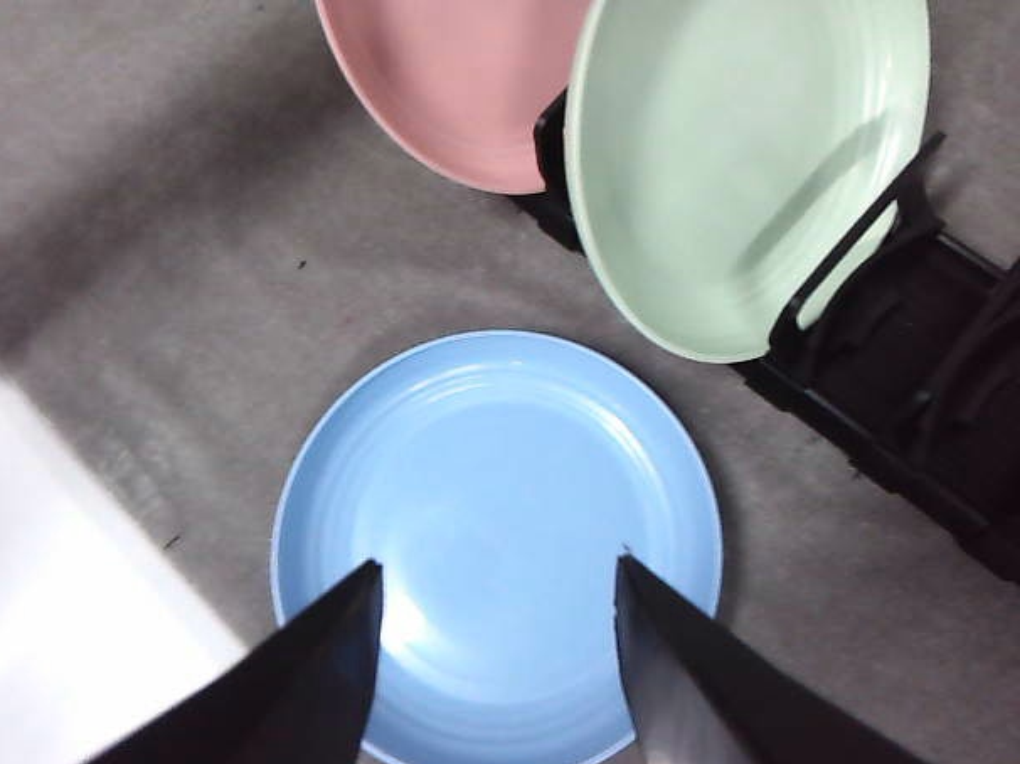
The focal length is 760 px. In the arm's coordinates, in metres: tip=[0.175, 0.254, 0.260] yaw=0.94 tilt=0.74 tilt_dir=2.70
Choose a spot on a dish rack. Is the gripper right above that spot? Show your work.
Dish rack: at (903, 374)
Going straight down, the gripper lands at: (578, 649)
Gap right in the image ~ 0.155 m
Gap up in the image ~ 0.123 m
Image right, in the arm's axes = (cos(yaw), sin(yaw)) = (cos(0.94), sin(0.94)) = (0.590, 0.808)
Image up, in the arm's axes = (-sin(yaw), cos(yaw)) = (-0.808, 0.590)
Move = gap right * image right + gap up * image up = 0.155 * (0.590, 0.808) + 0.123 * (-0.808, 0.590) = (-0.008, 0.198) m
Goal = tip + move = (0.175, 0.254) + (-0.008, 0.198) = (0.167, 0.452) m
Length of the move = sqrt((-0.008)**2 + 0.198**2) = 0.198 m
Lined up (within 0.02 m)? 0.198 >= 0.02, so no
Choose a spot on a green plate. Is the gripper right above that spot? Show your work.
Green plate: at (738, 127)
Going straight down, the gripper lands at: (578, 649)
Gap right in the image ~ 0.079 m
Gap up in the image ~ 0.214 m
Image right, in the arm's axes = (cos(yaw), sin(yaw)) = (cos(0.94), sin(0.94)) = (0.590, 0.808)
Image up, in the arm's axes = (-sin(yaw), cos(yaw)) = (-0.808, 0.590)
Move = gap right * image right + gap up * image up = 0.079 * (0.590, 0.808) + 0.214 * (-0.808, 0.590) = (-0.126, 0.190) m
Goal = tip + move = (0.175, 0.254) + (-0.126, 0.190) = (0.049, 0.444) m
Length of the move = sqrt((-0.126)**2 + 0.190**2) = 0.228 m
Lined up (within 0.02 m)? 0.228 >= 0.02, so no
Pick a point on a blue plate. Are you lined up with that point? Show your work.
Blue plate: at (494, 463)
Going straight down, the gripper lands at: (578, 649)
Gap right in the image ~ -0.038 m
Gap up in the image ~ 0.084 m
Image right, in the arm's axes = (cos(yaw), sin(yaw)) = (cos(0.94), sin(0.94)) = (0.590, 0.808)
Image up, in the arm's axes = (-sin(yaw), cos(yaw)) = (-0.808, 0.590)
Move = gap right * image right + gap up * image up = -0.038 * (0.590, 0.808) + 0.084 * (-0.808, 0.590) = (-0.090, 0.019) m
Goal = tip + move = (0.175, 0.254) + (-0.090, 0.019) = (0.085, 0.273) m
Length of the move = sqrt((-0.090)**2 + 0.019**2) = 0.092 m
Lined up (within 0.02 m)? 0.092 >= 0.02, so no
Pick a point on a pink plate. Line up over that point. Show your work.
Pink plate: at (456, 76)
Going straight down, the gripper lands at: (578, 649)
Gap right in the image ~ -0.048 m
Gap up in the image ~ 0.261 m
Image right, in the arm's axes = (cos(yaw), sin(yaw)) = (cos(0.94), sin(0.94)) = (0.590, 0.808)
Image up, in the arm's axes = (-sin(yaw), cos(yaw)) = (-0.808, 0.590)
Move = gap right * image right + gap up * image up = -0.048 * (0.590, 0.808) + 0.261 * (-0.808, 0.590) = (-0.239, 0.115) m
Goal = tip + move = (0.175, 0.254) + (-0.239, 0.115) = (-0.064, 0.369) m
Length of the move = sqrt((-0.239)**2 + 0.115**2) = 0.265 m
Lined up already (within 0.02 m)? 0.265 >= 0.02, so no
